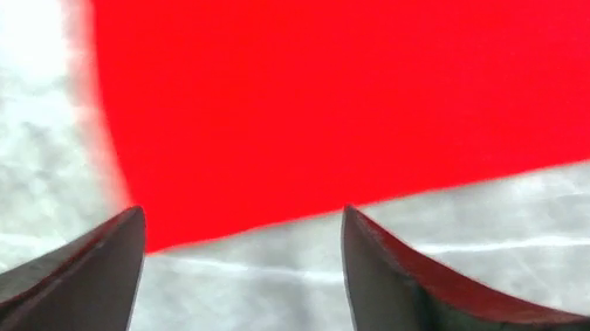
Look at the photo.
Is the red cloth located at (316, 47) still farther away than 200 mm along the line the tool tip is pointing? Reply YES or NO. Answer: NO
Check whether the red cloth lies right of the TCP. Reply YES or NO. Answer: YES
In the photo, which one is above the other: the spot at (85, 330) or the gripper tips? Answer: the gripper tips
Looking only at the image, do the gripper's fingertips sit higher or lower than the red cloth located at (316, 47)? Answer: lower
